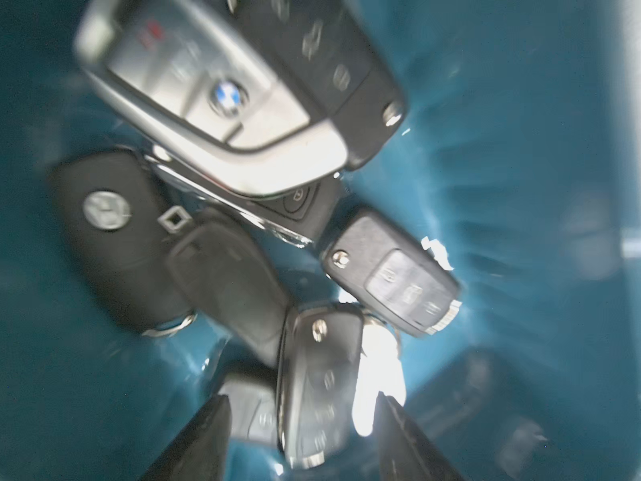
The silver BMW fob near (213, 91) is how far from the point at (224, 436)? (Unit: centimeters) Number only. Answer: 9.9
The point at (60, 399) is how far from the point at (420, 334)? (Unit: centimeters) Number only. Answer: 13.6
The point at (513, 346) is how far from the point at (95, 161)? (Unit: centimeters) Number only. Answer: 20.3
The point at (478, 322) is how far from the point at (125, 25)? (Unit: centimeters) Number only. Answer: 17.8
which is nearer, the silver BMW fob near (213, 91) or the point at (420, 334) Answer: silver BMW fob near (213, 91)
